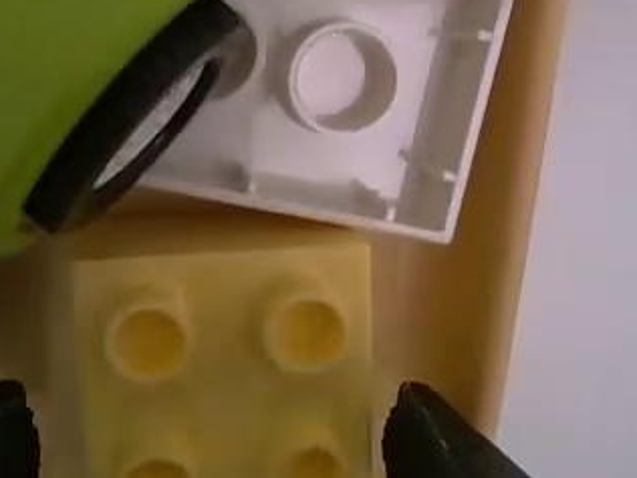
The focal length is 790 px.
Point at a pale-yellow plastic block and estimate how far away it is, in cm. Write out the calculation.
Location: (220, 329)
Edges: (83, 406), (369, 393)
Size in the image = √((369 - 83)² + (406 - 393)²) = 286 px
Real size ≈ 3.1 cm
Depth = focal length · real size / size in the image = 790 · 3.1 / 286 = 8.6 cm
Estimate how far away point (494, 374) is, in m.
0.097
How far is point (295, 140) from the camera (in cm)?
9.1
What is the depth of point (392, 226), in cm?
9.0
